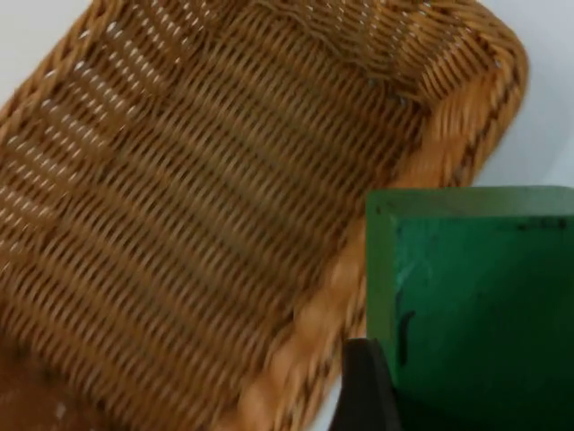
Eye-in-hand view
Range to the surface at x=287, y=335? about 27.4 cm
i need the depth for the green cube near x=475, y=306 about 9.3 cm
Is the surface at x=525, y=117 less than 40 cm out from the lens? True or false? true
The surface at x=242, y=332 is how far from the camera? about 27.8 cm
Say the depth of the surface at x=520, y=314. about 9.3 cm
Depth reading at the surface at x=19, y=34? about 33.0 cm
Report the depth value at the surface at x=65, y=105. about 26.5 cm
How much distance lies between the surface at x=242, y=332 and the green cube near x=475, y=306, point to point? about 19.6 cm
